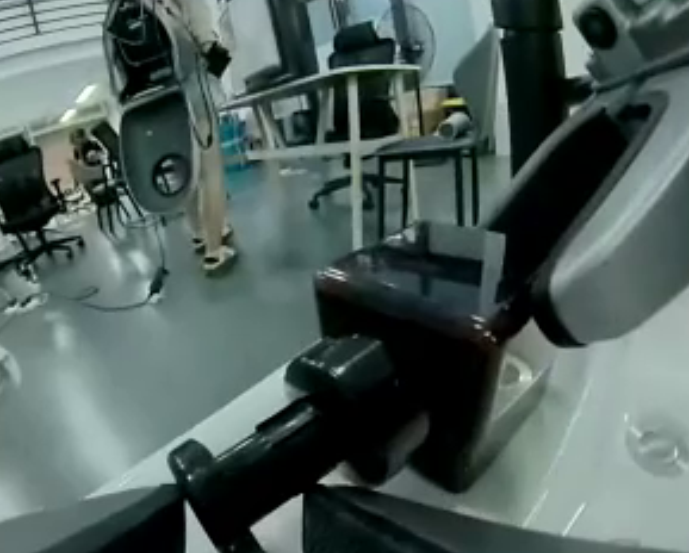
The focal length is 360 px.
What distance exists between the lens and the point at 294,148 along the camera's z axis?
6.379 feet

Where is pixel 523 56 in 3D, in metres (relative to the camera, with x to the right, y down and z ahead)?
(0.116, -0.135, 0.209)

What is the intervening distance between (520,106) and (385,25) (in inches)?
187.28

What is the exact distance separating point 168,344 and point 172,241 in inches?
50.84

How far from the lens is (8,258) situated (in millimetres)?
2404

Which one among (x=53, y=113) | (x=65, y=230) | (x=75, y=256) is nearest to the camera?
(x=75, y=256)

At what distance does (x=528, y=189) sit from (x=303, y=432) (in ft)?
0.42

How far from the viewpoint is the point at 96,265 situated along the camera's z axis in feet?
6.50

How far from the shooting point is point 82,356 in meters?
1.04

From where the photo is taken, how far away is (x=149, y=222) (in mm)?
2827

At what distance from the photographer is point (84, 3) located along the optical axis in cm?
368.8

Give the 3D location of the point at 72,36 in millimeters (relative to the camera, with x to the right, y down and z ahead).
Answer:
(-3563, -3578, 3694)

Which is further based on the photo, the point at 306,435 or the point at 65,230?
the point at 65,230

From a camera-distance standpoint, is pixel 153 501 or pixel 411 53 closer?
pixel 153 501

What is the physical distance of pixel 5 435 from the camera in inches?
26.52

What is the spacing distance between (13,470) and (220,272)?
46.56 inches

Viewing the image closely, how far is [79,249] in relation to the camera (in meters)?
2.45
